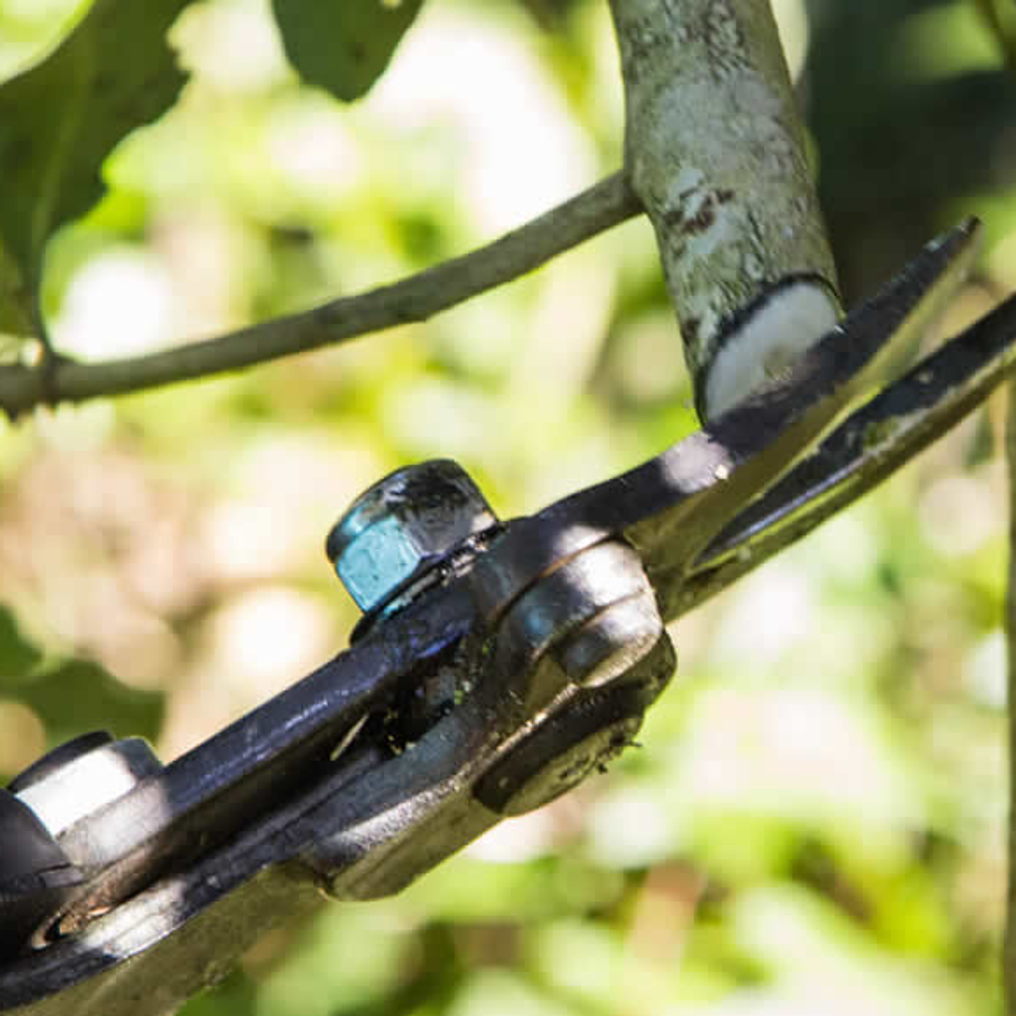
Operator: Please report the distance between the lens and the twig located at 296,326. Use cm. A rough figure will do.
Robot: 42 centimeters.
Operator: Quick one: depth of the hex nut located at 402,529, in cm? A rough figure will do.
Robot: 32 centimeters.
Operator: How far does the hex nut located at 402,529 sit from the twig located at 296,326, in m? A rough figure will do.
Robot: 0.11 meters.
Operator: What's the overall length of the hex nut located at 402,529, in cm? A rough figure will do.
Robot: 2 centimeters.
